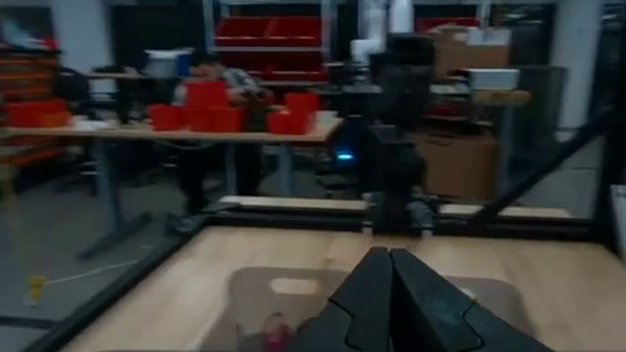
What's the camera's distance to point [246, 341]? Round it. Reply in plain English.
The depth is 0.5 m.

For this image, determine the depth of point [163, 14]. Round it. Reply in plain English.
Maybe 4.7 m.

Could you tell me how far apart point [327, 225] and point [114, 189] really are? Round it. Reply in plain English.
About 2.6 m.

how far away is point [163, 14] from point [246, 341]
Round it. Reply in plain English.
~4.8 m

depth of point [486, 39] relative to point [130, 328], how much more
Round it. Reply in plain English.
Around 1.9 m, I think.

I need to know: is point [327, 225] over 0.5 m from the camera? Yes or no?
Yes

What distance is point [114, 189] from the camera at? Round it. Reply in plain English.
That's 3.1 m.

